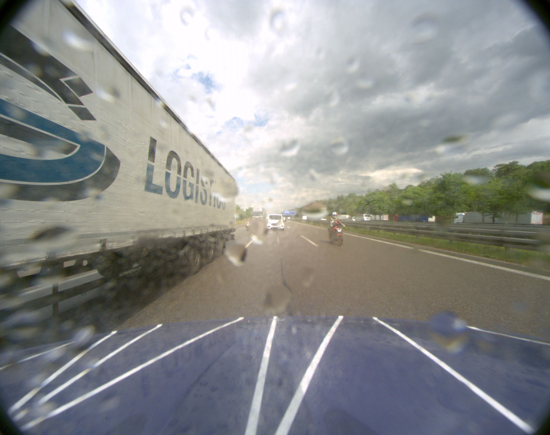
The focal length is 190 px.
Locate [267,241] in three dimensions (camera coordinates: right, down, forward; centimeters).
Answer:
(-59, 152, 1333)

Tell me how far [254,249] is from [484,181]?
45976 millimetres

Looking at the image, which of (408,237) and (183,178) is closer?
(183,178)

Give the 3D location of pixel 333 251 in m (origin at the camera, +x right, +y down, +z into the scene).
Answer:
(2.67, 1.48, 9.05)

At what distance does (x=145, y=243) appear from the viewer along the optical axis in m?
3.30

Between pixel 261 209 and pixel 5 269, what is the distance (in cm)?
4168

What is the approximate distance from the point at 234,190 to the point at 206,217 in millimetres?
4838

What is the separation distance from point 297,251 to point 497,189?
45531mm

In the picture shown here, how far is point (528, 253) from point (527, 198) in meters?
38.4

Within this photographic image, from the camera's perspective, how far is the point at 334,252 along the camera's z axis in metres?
8.70

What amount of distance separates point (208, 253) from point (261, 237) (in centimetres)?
968

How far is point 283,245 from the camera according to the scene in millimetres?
11442

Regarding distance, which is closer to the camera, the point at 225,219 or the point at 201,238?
the point at 201,238

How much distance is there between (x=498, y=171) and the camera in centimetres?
7283

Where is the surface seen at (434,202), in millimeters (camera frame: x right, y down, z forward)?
(36154, -3818, 44095)

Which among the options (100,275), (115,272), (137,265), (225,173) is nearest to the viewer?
(100,275)

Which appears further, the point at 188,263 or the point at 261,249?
the point at 261,249

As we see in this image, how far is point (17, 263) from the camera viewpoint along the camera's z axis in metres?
1.61

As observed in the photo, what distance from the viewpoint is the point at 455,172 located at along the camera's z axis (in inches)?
1702

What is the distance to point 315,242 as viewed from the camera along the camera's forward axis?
12.1 m

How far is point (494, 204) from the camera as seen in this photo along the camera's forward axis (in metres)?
33.3

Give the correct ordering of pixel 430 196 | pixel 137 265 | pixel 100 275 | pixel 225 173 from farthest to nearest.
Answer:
pixel 430 196 → pixel 225 173 → pixel 137 265 → pixel 100 275

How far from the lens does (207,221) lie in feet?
20.8
